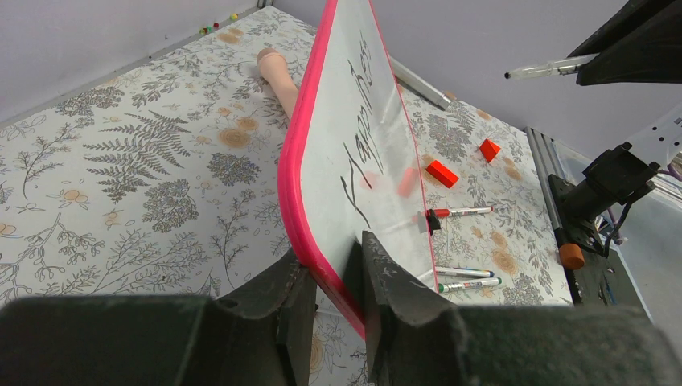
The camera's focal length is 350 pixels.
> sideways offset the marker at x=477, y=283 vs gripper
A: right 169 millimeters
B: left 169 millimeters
A
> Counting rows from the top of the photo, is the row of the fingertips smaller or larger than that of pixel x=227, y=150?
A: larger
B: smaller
A
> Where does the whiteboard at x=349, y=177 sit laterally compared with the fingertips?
Right 5 millimeters
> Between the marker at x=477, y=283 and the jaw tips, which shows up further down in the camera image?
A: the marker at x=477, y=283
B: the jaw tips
A
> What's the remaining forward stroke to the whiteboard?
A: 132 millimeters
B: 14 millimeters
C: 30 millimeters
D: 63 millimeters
C
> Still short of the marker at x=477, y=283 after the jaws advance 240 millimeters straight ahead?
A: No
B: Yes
A
